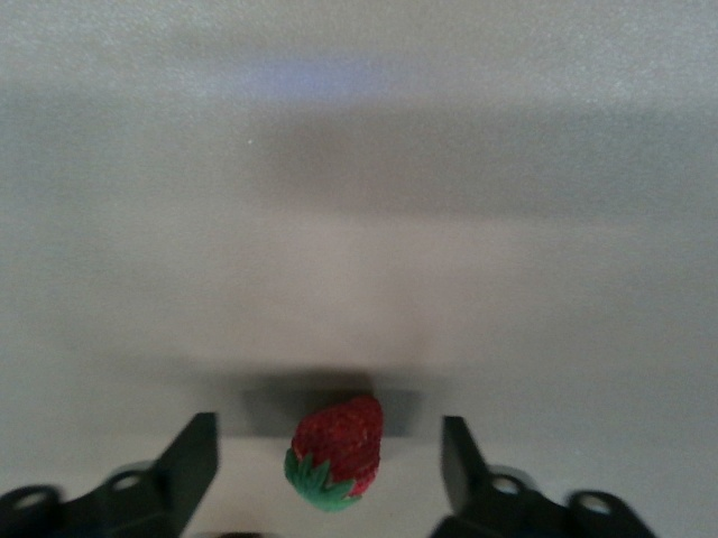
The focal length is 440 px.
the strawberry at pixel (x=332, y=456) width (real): 3.0 centimeters.
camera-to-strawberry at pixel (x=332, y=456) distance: 13.9 centimeters.
